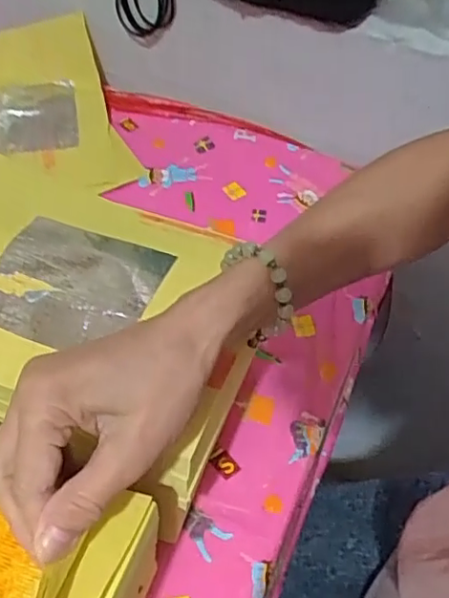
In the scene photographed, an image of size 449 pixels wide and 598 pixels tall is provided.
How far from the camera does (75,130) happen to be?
65.1cm

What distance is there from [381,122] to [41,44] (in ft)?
1.237

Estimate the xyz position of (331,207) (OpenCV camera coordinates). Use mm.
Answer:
(58, -50, 332)

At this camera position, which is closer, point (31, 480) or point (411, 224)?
point (31, 480)

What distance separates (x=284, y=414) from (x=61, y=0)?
0.523m

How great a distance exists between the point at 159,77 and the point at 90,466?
22.04 inches

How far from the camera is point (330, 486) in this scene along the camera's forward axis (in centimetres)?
62.3

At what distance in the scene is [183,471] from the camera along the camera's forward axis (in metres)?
0.331

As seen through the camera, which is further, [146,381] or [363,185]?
[363,185]

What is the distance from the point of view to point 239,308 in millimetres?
289

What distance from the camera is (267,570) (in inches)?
16.04

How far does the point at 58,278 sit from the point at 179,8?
0.388m

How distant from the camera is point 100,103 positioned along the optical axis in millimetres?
682

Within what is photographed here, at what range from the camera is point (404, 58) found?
54.9 cm

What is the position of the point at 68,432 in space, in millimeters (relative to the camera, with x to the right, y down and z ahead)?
(-68, 58, 259)

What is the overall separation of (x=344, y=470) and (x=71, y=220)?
3.035 feet

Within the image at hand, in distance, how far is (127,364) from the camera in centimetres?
26.2

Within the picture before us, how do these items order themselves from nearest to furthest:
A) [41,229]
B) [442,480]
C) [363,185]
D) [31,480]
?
[31,480] < [363,185] < [41,229] < [442,480]

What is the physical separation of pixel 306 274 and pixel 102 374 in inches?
4.62

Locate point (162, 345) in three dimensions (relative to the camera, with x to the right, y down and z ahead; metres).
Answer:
(-0.028, 0.021, 0.271)

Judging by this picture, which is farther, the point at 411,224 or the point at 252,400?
the point at 252,400

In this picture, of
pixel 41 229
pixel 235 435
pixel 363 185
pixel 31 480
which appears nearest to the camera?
pixel 31 480

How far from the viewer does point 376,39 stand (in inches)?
21.71
